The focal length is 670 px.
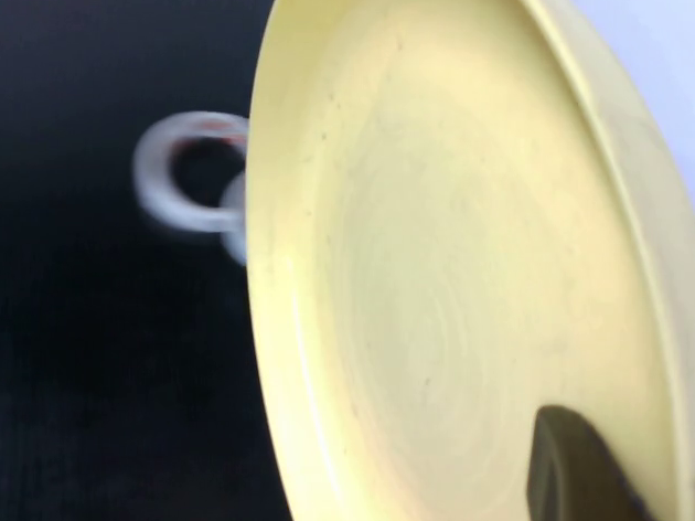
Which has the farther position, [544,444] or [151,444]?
[151,444]

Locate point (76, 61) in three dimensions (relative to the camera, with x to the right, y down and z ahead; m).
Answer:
(-0.194, -0.143, 0.488)

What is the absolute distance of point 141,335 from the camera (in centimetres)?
41.2

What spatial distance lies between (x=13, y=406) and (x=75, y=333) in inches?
2.05

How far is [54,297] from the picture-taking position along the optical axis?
409 millimetres

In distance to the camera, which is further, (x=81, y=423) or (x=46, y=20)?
(x=46, y=20)

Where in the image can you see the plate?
(438, 274)

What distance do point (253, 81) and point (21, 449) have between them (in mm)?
306

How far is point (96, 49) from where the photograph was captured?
0.497 meters

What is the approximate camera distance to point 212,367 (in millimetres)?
415

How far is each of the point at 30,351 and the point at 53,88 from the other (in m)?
0.192

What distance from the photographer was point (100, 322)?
0.409 metres

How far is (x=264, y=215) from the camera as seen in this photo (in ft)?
0.768

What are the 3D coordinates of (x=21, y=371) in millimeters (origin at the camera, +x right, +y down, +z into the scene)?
(-186, 64, 385)

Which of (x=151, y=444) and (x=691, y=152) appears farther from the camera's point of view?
(x=691, y=152)

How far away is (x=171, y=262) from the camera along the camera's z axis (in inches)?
17.27

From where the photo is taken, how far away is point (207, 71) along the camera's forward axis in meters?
0.515

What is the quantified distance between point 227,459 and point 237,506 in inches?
1.05
